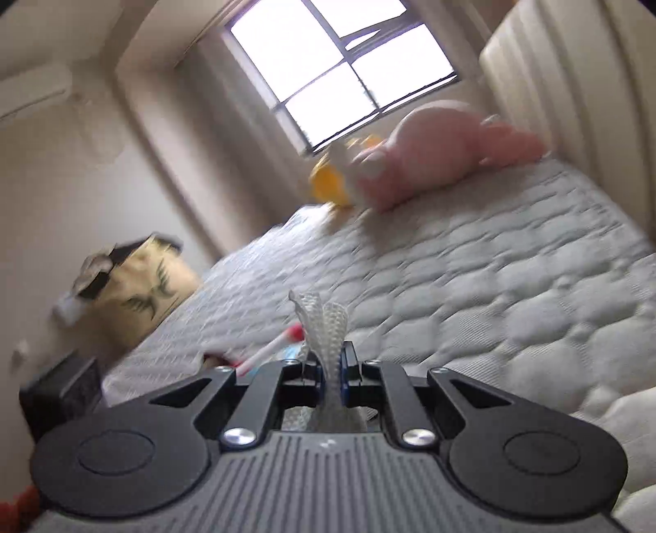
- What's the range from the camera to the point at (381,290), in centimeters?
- 44.8 centimeters
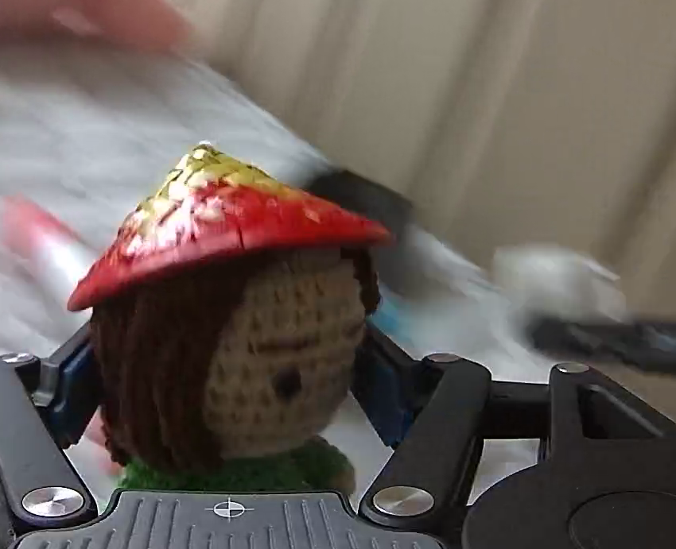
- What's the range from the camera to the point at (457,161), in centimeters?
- 50.9 centimeters
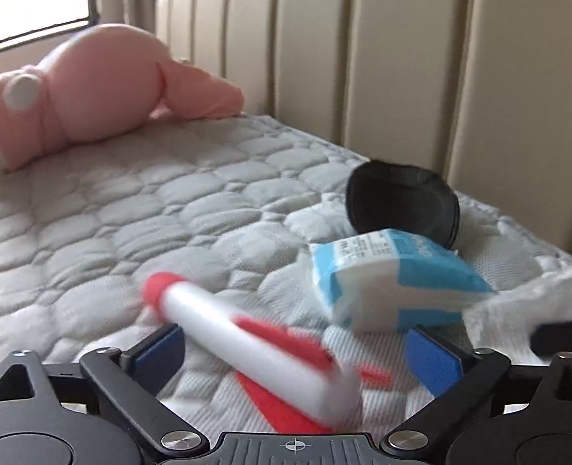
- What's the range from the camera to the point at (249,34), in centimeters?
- 67.3 centimeters
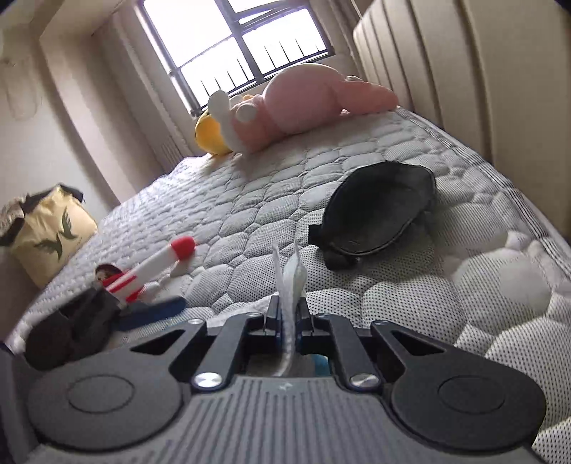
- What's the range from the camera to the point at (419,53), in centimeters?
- 36.2 centimeters
